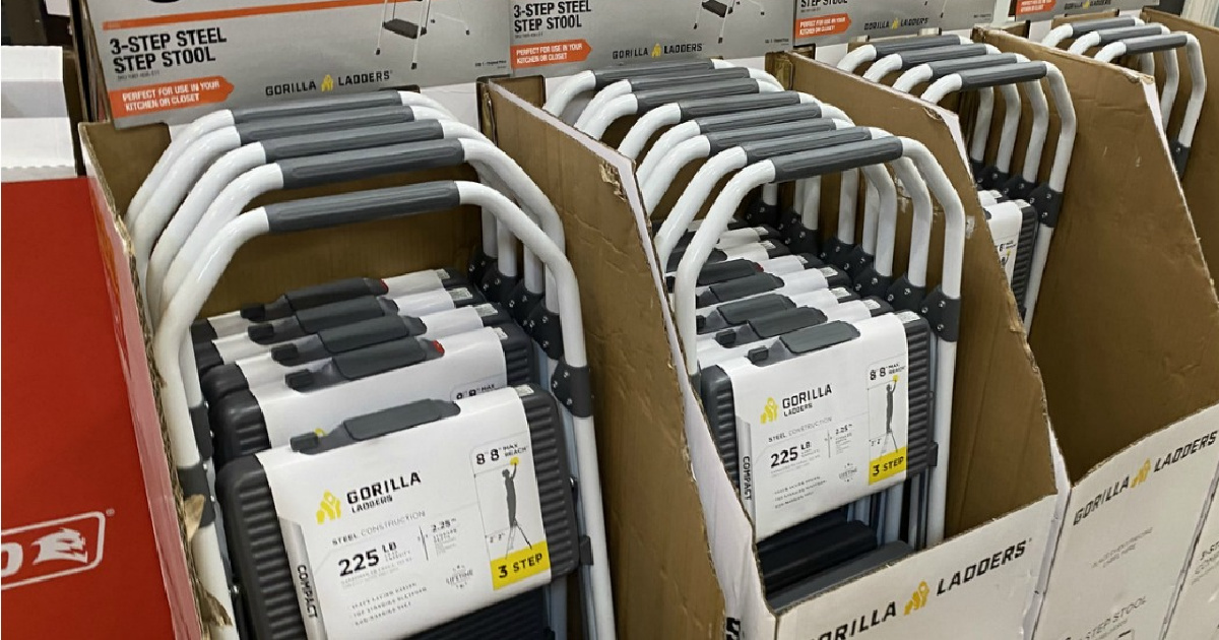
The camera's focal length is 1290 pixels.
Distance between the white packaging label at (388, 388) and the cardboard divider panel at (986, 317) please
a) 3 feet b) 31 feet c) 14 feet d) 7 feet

a) 3 feet

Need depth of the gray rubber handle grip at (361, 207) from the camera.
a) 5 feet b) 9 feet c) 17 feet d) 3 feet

a) 5 feet

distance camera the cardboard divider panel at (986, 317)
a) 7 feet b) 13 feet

a) 7 feet

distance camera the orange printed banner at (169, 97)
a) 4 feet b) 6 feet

b) 6 feet

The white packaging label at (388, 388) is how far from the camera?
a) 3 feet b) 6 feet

b) 6 feet

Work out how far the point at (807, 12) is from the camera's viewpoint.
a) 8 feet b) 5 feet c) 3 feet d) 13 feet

a) 8 feet

